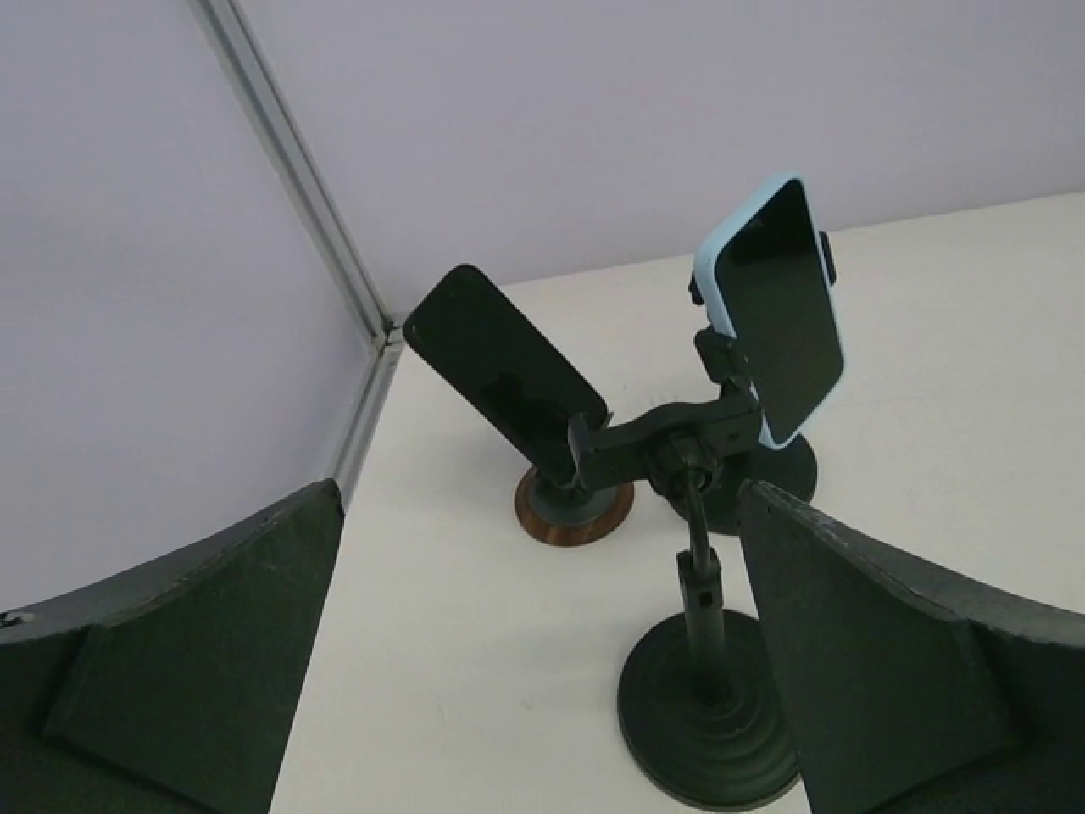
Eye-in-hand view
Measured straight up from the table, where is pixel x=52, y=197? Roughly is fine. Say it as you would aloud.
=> Twenty-nine centimetres
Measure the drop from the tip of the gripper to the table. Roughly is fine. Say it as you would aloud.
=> Twenty-nine centimetres
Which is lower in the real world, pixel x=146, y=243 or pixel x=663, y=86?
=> Pixel x=663, y=86
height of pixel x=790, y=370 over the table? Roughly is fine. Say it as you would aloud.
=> Fourteen centimetres
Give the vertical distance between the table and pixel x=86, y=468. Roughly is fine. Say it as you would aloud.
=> Seventeen centimetres
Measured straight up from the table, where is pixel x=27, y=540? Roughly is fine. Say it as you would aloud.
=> Seventeen centimetres
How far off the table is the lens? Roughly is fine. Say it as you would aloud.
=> Forty centimetres
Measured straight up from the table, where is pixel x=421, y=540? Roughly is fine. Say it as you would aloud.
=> Zero centimetres
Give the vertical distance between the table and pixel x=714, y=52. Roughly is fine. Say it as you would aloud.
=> Twenty centimetres
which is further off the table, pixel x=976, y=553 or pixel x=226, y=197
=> Pixel x=226, y=197
